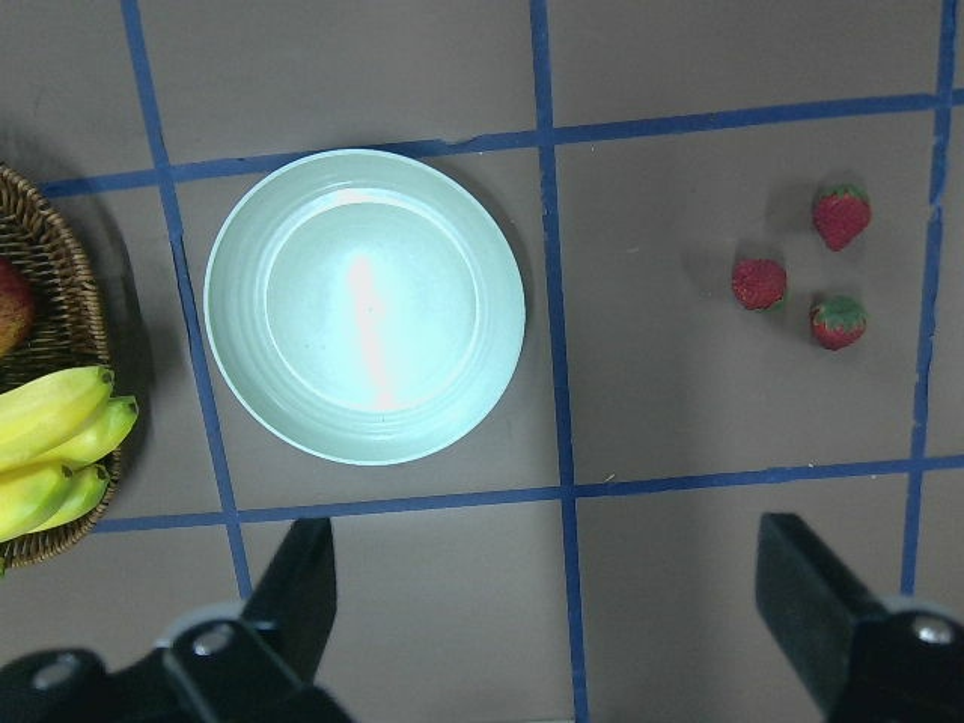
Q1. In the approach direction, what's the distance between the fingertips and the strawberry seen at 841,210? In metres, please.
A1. 0.276

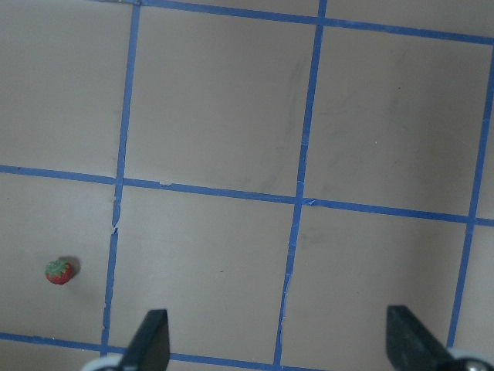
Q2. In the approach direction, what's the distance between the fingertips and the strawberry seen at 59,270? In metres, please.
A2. 0.297

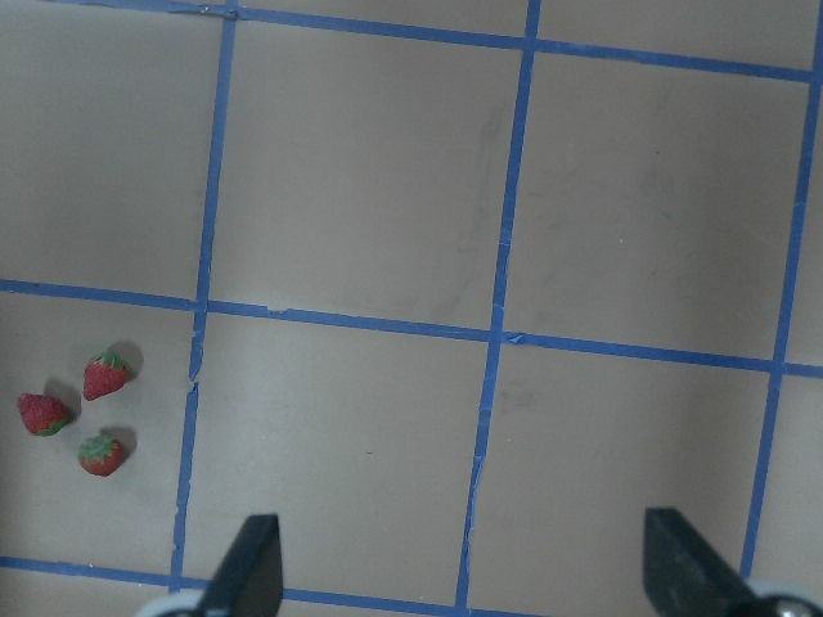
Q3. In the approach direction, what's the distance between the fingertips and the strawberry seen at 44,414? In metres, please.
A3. 0.302

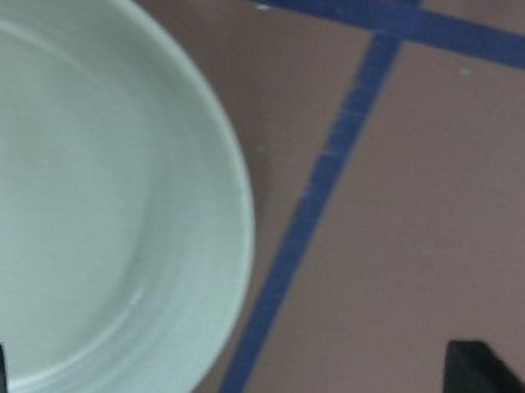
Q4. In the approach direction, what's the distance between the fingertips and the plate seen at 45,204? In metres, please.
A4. 0.063

